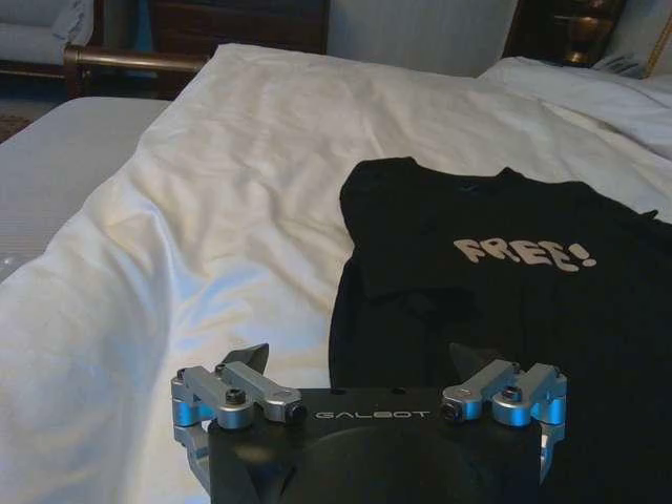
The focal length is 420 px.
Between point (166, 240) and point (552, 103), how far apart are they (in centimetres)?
128.6

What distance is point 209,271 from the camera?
401mm

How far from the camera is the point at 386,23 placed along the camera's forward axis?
3.201 m

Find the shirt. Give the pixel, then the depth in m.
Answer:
[505,293], 0.402 m

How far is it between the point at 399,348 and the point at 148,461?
190mm

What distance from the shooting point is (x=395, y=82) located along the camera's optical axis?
1206 mm

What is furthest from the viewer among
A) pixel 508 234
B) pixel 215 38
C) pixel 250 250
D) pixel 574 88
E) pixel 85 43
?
pixel 215 38

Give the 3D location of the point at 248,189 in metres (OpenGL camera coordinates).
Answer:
(-0.115, 0.088, -0.535)

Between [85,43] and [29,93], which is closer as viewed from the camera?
[85,43]

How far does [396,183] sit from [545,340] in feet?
0.947

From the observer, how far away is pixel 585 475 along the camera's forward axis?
267 mm

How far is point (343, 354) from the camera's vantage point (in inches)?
12.25

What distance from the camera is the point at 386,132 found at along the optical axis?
0.789 m

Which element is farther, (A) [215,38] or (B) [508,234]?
(A) [215,38]

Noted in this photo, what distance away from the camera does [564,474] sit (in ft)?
0.872

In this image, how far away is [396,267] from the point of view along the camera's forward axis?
0.387m

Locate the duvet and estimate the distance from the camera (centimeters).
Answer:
(210, 210), 48.8 centimeters

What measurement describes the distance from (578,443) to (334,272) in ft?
0.784

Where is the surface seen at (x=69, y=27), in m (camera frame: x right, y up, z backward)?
(-1.596, 1.375, -2.458)
